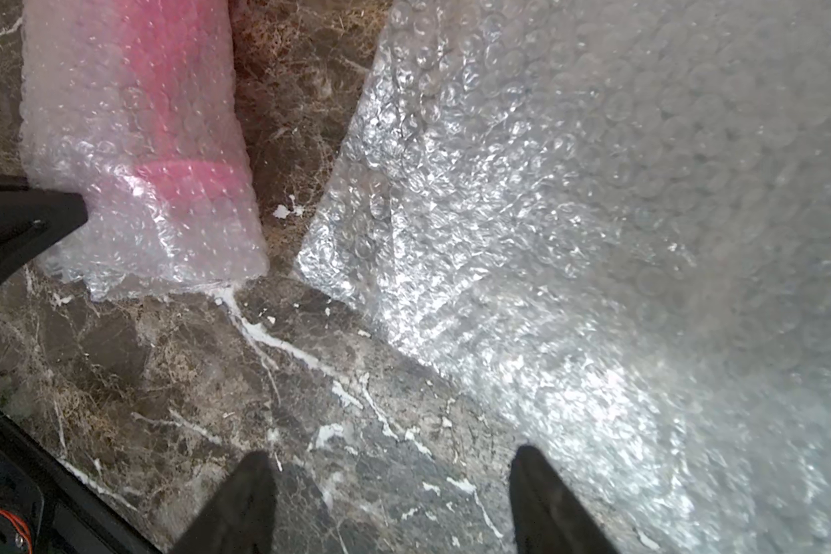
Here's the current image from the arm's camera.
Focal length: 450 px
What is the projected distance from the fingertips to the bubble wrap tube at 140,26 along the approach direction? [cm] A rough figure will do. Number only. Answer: 16
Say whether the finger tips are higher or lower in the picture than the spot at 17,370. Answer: lower
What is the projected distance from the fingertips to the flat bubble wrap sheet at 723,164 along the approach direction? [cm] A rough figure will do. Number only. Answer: 8
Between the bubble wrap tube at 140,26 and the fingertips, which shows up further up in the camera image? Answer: the bubble wrap tube at 140,26
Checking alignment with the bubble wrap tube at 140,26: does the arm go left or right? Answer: left
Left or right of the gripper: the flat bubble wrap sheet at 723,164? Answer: right
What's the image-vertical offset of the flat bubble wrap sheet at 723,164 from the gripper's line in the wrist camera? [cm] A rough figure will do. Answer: up by 3
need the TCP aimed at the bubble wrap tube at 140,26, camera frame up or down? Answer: up
